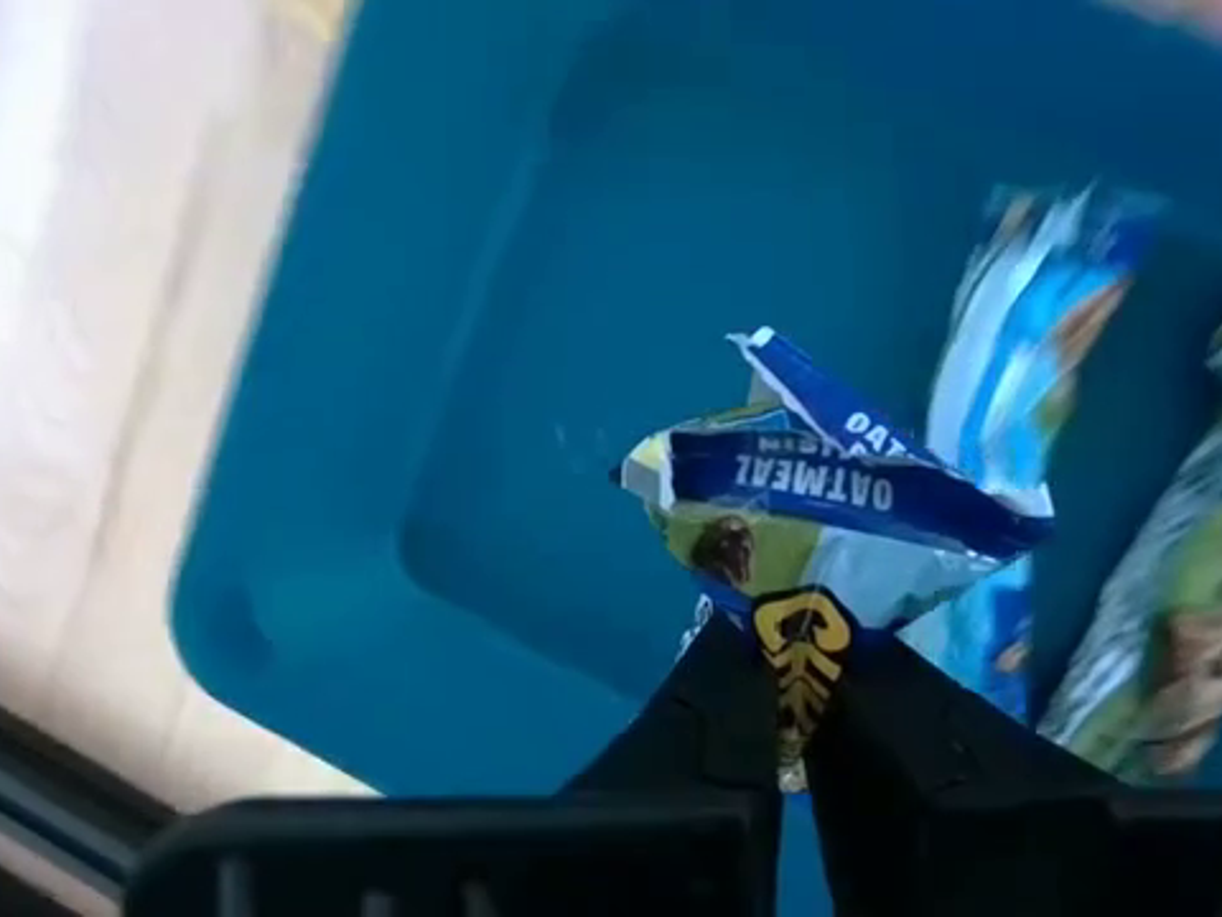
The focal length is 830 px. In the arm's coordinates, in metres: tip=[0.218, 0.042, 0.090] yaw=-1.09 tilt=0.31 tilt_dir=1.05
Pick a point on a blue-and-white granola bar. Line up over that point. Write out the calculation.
Blue-and-white granola bar: pixel (831, 485)
Spot straight below the gripper: (805, 504)
Offset right in the image ≈ 0.007 m
Offset up in the image ≈ 0.019 m
Image right, in the arm's axes = (cos(yaw), sin(yaw)) = (cos(-1.09), sin(-1.09)) = (0.462, -0.887)
Image up, in the arm's axes = (-sin(yaw), cos(yaw)) = (0.887, 0.462)
Move = offset right × image right + offset up × image up = 0.007 × (0.462, -0.887) + 0.019 × (0.887, 0.462) = (0.020, 0.003) m
Target = tip + move = (0.218, 0.042) + (0.020, 0.003) = (0.238, 0.045) m
Distance to move = √(0.020² + 0.003²) = 0.02022 m
Already lined up (within 0.02 m)? 0.02022 ≥ 0.02, so no
